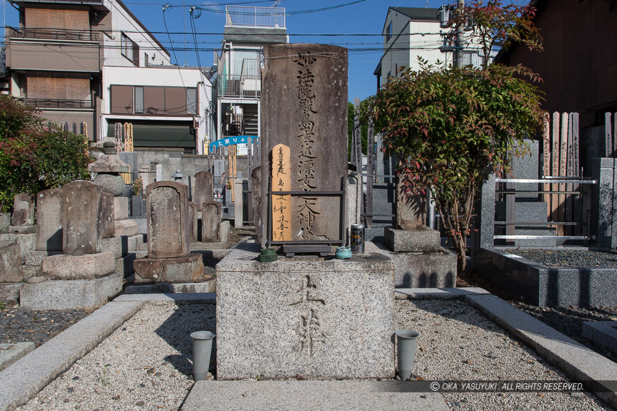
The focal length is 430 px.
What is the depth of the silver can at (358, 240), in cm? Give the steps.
Opposite edges: (358, 224), (357, 254)
Actual span ≈ 25.2 cm
Span in the image = sqrt((358 - 357)^2 + (254 - 224)^2) = 30 px
Depth = focal length * actual span / span in the image = 430 * 25.2 / 30 = 361.2 cm
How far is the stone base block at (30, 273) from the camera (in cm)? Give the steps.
Opposite edges: (22, 272), (41, 272)
Actual span ≈ 33.0 cm
Span in the image = 41 - 22 = 19 px
Depth = focal length * actual span / span in the image = 430 * 33.0 / 19 = 746.8 cm
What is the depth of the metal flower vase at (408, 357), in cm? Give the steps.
Opposite edges: (404, 329), (408, 379)
Actual span ≈ 37.4 cm
Span in the image = sqrt((408 - 404)^2 + (379 - 329)^2) = 50 px
Depth = focal length * actual span / span in the image = 430 * 37.4 / 50 = 321.6 cm
